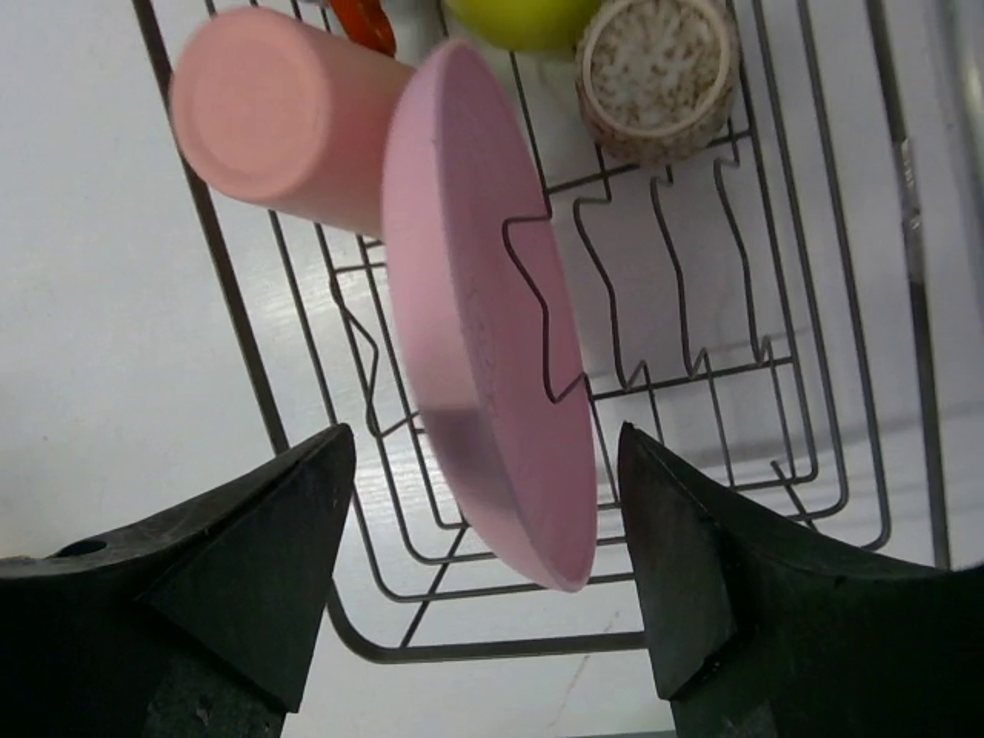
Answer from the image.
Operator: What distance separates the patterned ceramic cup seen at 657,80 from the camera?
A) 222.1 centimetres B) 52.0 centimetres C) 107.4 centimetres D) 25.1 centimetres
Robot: D) 25.1 centimetres
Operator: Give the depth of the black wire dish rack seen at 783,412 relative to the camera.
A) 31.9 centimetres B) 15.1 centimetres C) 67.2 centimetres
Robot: A) 31.9 centimetres
